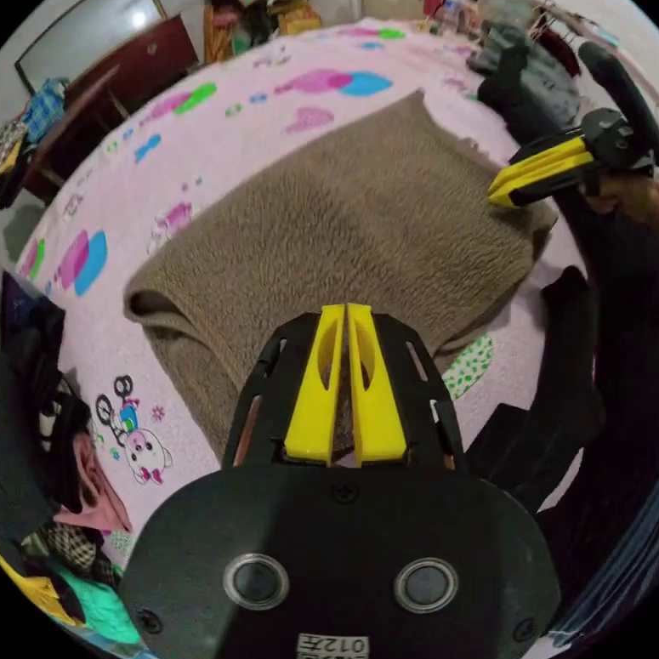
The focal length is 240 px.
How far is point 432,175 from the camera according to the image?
8.97 inches

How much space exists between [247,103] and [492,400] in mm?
655

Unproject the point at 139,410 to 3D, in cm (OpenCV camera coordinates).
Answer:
(-26.4, 11.7, 26.3)

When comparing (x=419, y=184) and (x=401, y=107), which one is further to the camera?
(x=401, y=107)

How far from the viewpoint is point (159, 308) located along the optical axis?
0.23m

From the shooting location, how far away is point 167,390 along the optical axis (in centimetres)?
26.3

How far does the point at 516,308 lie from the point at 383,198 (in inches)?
8.42

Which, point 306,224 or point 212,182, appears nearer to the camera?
point 306,224

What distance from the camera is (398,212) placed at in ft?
0.72

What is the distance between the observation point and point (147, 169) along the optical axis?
32.6 centimetres

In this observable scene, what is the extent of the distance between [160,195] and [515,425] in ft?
1.99

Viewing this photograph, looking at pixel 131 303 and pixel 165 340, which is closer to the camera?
pixel 131 303

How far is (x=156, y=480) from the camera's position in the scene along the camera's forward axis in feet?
0.82

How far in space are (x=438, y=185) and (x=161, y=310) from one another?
34.3 cm

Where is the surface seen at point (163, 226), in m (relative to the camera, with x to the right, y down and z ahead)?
(-0.260, -0.154, 0.298)

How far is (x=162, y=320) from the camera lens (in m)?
0.23

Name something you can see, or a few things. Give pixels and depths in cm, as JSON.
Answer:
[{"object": "brown fuzzy fleece vest", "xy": [352, 219], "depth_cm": 21.9}, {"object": "pink patterned bed sheet", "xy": [207, 126], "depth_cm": 32.8}]

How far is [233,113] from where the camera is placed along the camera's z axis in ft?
1.08
